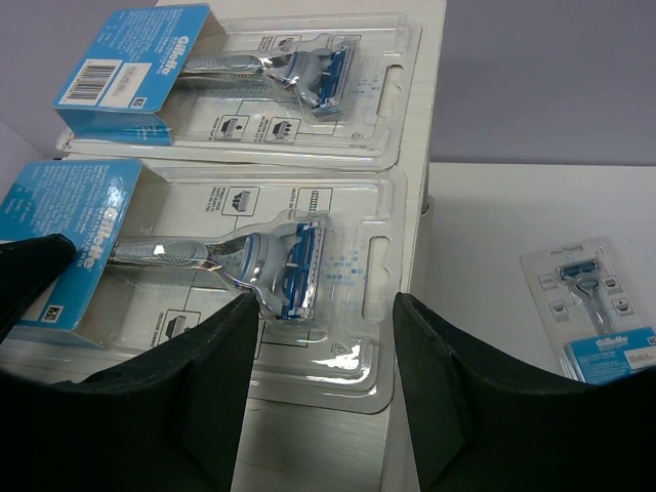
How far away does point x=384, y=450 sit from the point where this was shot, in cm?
Estimated at 13.3 cm.

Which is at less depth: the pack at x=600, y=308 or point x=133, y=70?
Point x=133, y=70, by the look of it.

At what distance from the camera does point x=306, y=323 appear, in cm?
Close to 15.1 cm.

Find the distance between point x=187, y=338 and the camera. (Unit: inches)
Point x=187, y=338 sits about 3.8 in away.

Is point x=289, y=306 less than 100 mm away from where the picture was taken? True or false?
False.

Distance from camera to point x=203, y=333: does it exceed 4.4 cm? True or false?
True.

